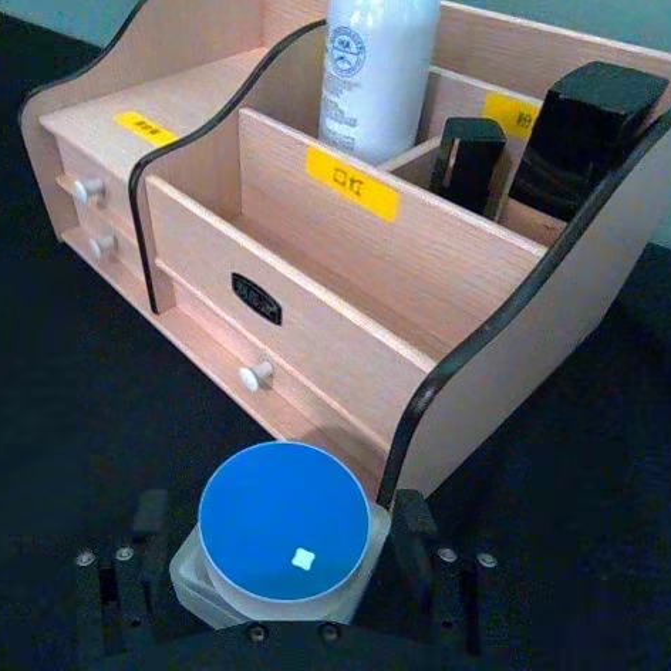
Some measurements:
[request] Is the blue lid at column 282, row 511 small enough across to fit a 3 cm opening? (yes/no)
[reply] No
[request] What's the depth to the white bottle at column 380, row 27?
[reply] Looks like 20.9 cm.
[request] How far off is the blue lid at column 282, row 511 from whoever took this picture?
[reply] The blue lid at column 282, row 511 sits about 15.3 cm away.
